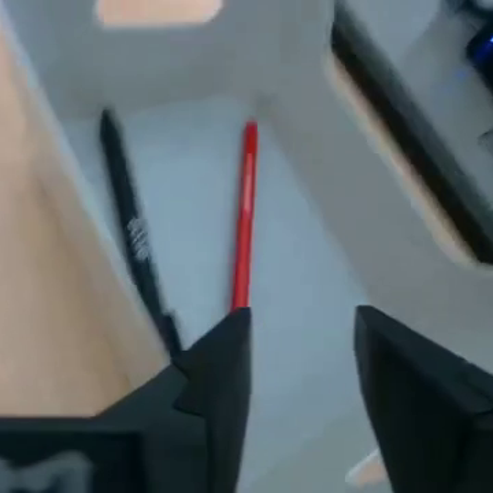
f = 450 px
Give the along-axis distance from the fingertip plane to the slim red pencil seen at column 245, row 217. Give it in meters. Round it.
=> 0.11 m
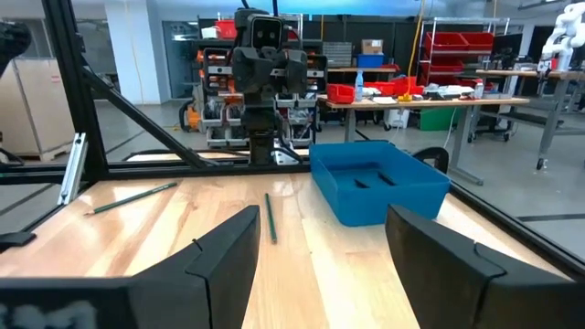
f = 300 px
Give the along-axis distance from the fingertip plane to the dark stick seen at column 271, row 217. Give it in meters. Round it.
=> 0.33 m
